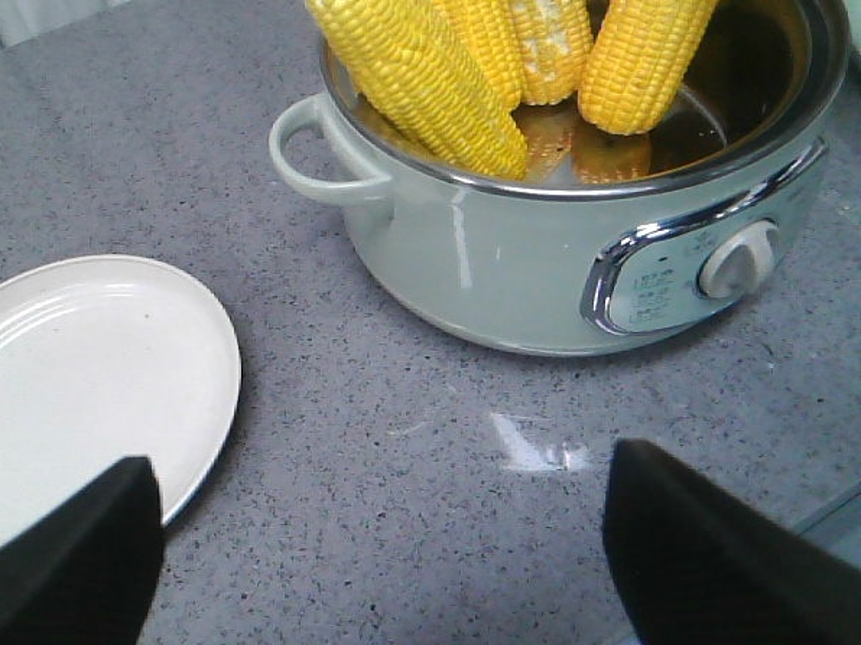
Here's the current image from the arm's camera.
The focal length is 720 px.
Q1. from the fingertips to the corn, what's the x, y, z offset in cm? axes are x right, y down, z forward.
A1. (13.2, -16.6, 23.7)

